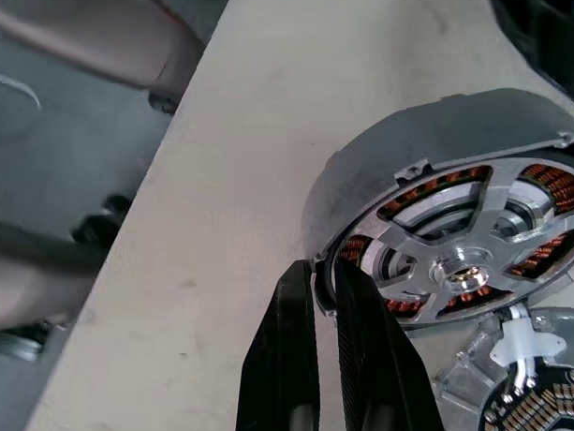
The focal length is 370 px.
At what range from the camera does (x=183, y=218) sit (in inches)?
6.43

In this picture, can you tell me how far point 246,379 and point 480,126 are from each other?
7.2 centimetres

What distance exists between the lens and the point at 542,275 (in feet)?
0.36

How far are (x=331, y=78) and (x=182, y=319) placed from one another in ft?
0.43

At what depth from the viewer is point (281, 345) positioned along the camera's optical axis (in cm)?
7.0

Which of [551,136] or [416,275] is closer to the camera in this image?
[551,136]

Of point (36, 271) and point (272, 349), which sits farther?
point (36, 271)

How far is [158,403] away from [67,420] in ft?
0.13

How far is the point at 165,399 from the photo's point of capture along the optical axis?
166 mm

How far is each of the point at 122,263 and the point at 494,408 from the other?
0.17m

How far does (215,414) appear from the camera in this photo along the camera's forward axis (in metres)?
0.17

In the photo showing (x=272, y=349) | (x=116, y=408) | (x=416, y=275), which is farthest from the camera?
(x=116, y=408)

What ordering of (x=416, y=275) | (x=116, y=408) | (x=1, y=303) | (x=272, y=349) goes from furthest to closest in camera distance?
(x=1, y=303) → (x=116, y=408) → (x=416, y=275) → (x=272, y=349)

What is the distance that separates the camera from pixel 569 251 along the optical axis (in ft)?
0.34

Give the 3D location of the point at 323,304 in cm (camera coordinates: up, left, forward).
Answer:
(-2.6, -1.1, 10.7)

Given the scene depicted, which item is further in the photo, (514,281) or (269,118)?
(269,118)

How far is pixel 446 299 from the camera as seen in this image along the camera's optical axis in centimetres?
11.4

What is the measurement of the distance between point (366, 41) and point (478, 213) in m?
0.12

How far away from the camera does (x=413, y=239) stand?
0.10 meters

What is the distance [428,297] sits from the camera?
4.52 inches

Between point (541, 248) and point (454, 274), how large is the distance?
0.03 metres

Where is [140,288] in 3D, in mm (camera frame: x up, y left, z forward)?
(-32, 64, 162)

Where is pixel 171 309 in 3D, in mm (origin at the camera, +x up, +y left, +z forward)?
(-42, 51, 164)
